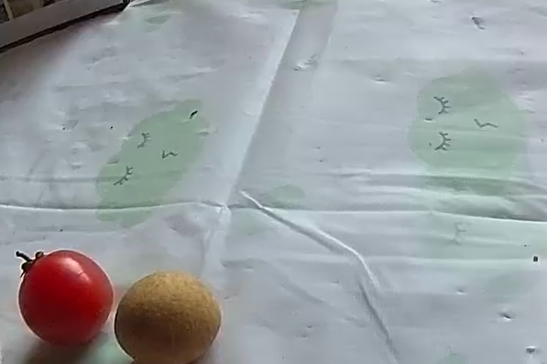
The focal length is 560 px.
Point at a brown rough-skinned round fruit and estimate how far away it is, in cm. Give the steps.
Location: (169, 316)
Edge pixels: (115, 319), (220, 319)
Size in the image = 220 - 115 = 105 px
True size ≈ 2.8 cm
Distance from the camera = focal length · true size / size in the image = 560 · 2.8 / 105 = 14.9 cm
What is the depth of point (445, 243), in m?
0.157
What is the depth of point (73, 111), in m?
0.268
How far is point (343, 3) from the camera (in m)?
0.270
